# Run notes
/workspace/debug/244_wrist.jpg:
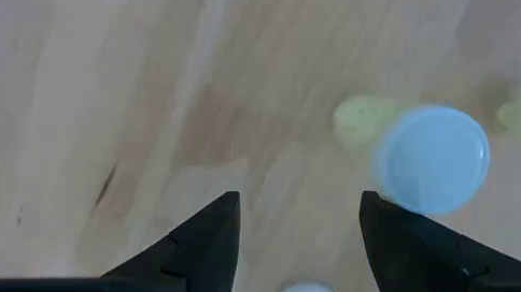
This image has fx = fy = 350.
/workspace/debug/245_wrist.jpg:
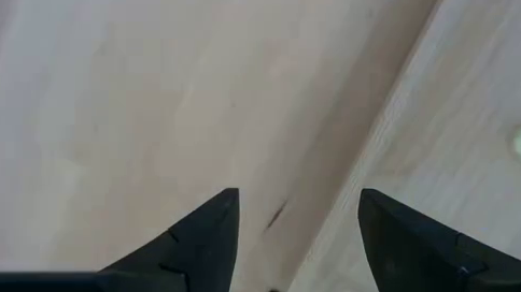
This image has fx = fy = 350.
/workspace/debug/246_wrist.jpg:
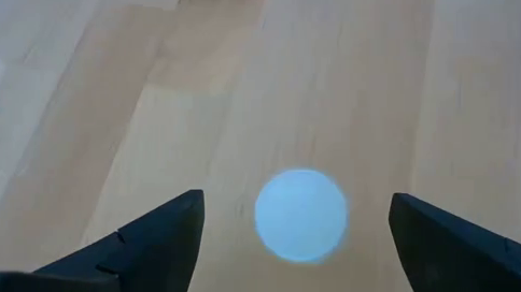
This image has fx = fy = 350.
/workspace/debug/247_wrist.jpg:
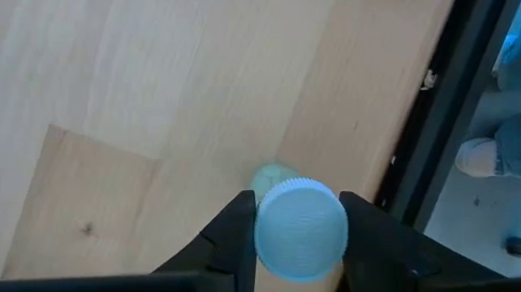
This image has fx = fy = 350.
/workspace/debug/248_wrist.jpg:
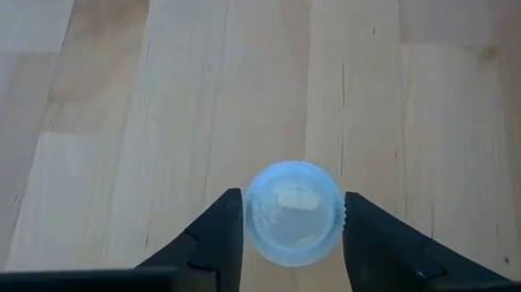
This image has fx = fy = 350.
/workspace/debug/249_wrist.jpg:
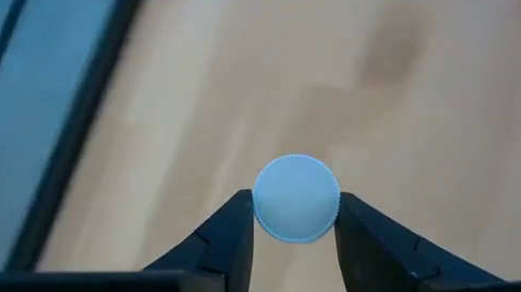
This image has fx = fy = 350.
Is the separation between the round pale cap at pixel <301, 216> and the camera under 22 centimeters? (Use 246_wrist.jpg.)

yes

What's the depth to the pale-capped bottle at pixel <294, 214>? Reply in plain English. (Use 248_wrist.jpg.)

Measured from the camera, the pale-capped bottle at pixel <294, 214> is 10.1 centimeters away.

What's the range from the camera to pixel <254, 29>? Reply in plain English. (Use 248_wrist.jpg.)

The estimated depth of pixel <254, 29> from the camera is 19.2 centimeters.

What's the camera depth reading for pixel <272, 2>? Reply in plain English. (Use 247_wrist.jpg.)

The estimated depth of pixel <272, 2> from the camera is 14.8 centimeters.

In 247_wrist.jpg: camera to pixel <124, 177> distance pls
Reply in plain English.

The camera is separated from pixel <124, 177> by 15.2 centimeters.

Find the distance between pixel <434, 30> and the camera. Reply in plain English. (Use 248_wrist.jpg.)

The z-distance from the camera to pixel <434, 30> is 18.0 centimeters.

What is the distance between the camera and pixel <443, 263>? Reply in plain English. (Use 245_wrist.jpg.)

Looking through the camera, pixel <443, 263> is about 6.2 centimeters away.

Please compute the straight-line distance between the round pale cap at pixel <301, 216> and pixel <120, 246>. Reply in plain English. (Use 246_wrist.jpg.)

The round pale cap at pixel <301, 216> and pixel <120, 246> are 4.8 centimeters apart.

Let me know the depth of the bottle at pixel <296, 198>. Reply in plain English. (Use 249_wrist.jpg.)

Along the camera's viewing axis, the bottle at pixel <296, 198> is 10.3 centimeters out.

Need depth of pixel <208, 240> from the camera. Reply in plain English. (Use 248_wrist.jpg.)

Pixel <208, 240> lies at roughly 7.1 centimeters from the camera.

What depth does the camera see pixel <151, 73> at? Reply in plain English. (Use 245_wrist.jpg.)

Pixel <151, 73> is at a depth of 24.7 centimeters.

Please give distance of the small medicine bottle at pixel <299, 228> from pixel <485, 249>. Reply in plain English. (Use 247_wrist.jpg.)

The real-world distance between the small medicine bottle at pixel <299, 228> and pixel <485, 249> is approximately 127.6 centimeters.

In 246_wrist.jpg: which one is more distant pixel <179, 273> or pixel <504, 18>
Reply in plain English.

Comparing how far pixel <179, 273> and pixel <504, 18> are from the camera, the farther is pixel <504, 18>.

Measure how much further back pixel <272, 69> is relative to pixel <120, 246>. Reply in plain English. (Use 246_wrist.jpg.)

The distance from the camera to pixel <272, 69> exceeds that to pixel <120, 246> by 11.6 centimeters.

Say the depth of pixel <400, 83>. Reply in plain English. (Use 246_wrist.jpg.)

Relative to the camera, pixel <400, 83> sits at a depth of 17.6 centimeters.

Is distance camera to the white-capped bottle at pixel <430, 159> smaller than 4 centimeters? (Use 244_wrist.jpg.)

no

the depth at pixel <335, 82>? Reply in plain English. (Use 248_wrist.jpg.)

The camera sees pixel <335, 82> at a depth of 17.8 centimeters.

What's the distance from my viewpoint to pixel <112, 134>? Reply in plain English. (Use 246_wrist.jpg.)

The depth at pixel <112, 134> is 17.9 centimeters.

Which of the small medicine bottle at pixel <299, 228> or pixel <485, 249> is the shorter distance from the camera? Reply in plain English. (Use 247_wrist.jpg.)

Looking at the small medicine bottle at pixel <299, 228> and pixel <485, 249>, what sits nearer the lens is the small medicine bottle at pixel <299, 228>.

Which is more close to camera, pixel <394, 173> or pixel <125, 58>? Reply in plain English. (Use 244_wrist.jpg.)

In the comparison between pixel <394, 173> and pixel <125, 58>, the closer to the camera is pixel <394, 173>.

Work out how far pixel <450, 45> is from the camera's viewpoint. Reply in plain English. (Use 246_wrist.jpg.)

From the lens, pixel <450, 45> is about 18.1 centimeters away.

